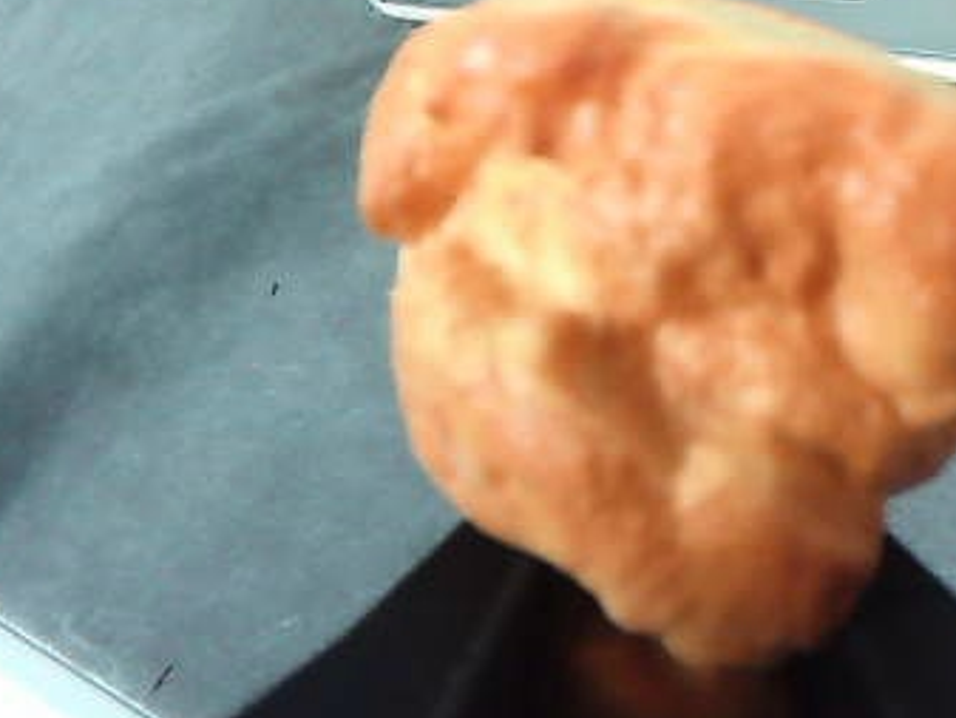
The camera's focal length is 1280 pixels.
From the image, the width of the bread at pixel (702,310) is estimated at 1.8 in.
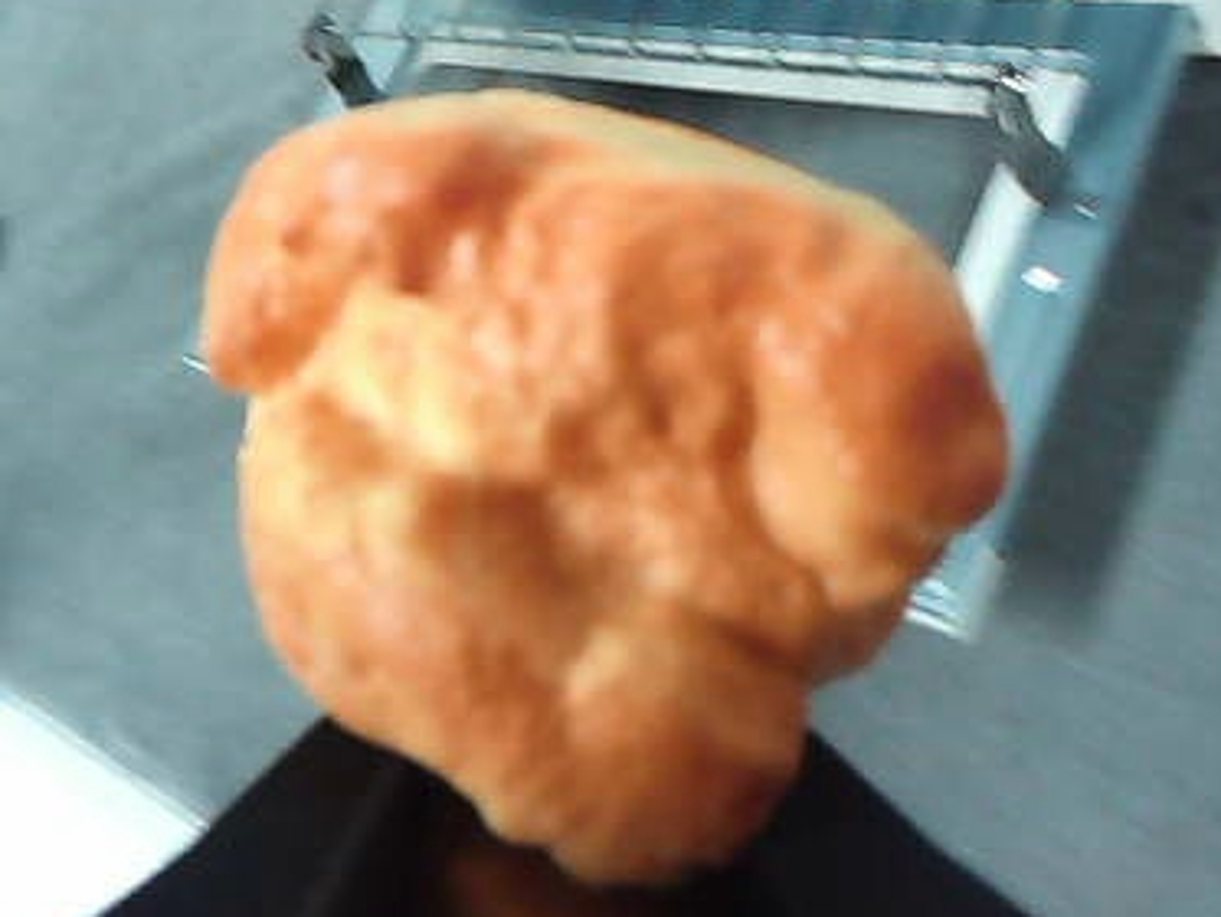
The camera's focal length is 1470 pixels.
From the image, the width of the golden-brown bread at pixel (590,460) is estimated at 1.8 in.
